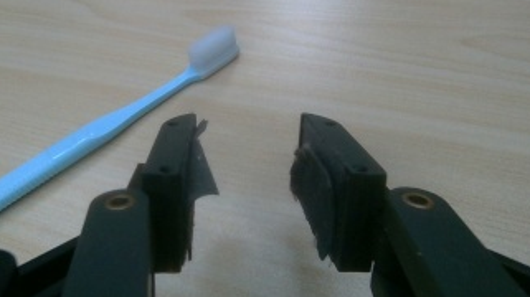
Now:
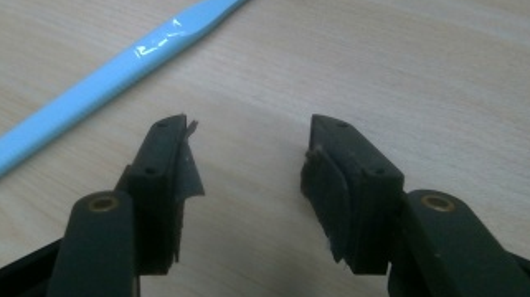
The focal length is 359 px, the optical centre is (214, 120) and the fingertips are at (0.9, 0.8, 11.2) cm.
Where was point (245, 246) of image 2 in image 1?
out of view
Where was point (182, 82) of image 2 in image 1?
[91, 179]
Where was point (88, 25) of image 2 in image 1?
[10, 141]
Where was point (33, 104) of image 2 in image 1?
out of view
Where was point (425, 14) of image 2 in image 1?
[285, 110]
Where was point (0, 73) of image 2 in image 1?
out of view
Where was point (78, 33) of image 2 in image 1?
[0, 148]
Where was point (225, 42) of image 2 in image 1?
[130, 144]
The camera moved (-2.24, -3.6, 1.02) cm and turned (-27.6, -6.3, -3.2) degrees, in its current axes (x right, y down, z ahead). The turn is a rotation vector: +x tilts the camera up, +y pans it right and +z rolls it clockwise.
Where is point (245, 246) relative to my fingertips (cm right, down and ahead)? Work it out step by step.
Same point in image 1: out of view, so can't triangulate
Depth ≈ 12.0 cm
Right of the camera = (x - centre x) * depth / focal length = (245 - 214) * 12.0 / 359 = 1.0 cm
Down from the camera = (y - centre y) * depth / focal length = (246 - 120) * 12.0 / 359 = 4.2 cm
From the fingertips = (right, down, depth) - fingertips = (1.0, 4.2, 12.0) - (0.9, 0.8, 11.2) = (0.1, 3.4, 0.8) cm
If I closed now, would that point be between the fingertips? no
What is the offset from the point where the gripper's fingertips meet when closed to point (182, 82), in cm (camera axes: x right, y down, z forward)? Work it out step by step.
Same point in image 1: (91, 179)
Lens distortion: small
Corrected for the turn = (91, 179) rotated by (27.6, 6.3, 3.2) degrees = (132, -4)
Shift in y = -4 - 82 = -86 px
Pixels from centre = -4 - 120 = -124 px
Depth = (focal length * move down - pixels from centre * move ahead) / shift = (359 * (-3.6) - (-124) * 1.02) / (-86) = (-1292.4 - (-126.48)) / (-86) = -1165.92 / (-86) = 13.6 cm
Right of the camera = (x - centre x) * depth / focal length = (182 - 214) * 13.6 / 359 = -1.2 cm
Down from the camera = (y - centre y) * depth / focal length = (82 - 120) * 13.6 / 359 = -1.4 cm
From the fingertips = (right, down, depth) - fingertips = (-1.2, -1.4, 13.6) - (0.9, 0.8, 11.2) = (-2.1, -2.2, 2.4) cm
If I closed now, would that point be between the fingertips? no
